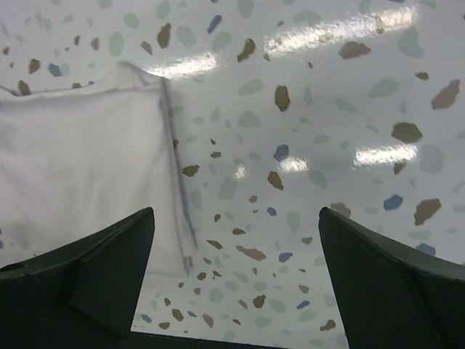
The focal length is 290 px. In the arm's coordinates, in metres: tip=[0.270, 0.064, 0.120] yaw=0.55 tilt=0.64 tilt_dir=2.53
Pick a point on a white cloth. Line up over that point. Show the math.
White cloth: pixel (88, 159)
Where the gripper would land: (273, 163)
Error right in the picture ≈ -0.201 m
Error up in the picture ≈ -0.010 m
Picture right, in the arm's axes = (cos(yaw), sin(yaw)) = (cos(0.55), sin(0.55)) = (0.853, 0.523)
Picture up, in the arm's axes = (-sin(yaw), cos(yaw)) = (-0.523, 0.853)
Move = error right · picture right + error up · picture up = -0.201 · (0.853, 0.523) + (-0.010) · (-0.523, 0.853) = (-0.166, -0.114) m
Target = tip + move = (0.270, 0.064) + (-0.166, -0.114) = (0.104, -0.050) m
Distance to move = √((-0.166)² + (-0.114)²) = 0.201 m
Lined up to begin with (within 0.02 m)? 0.201 ≥ 0.02, so no
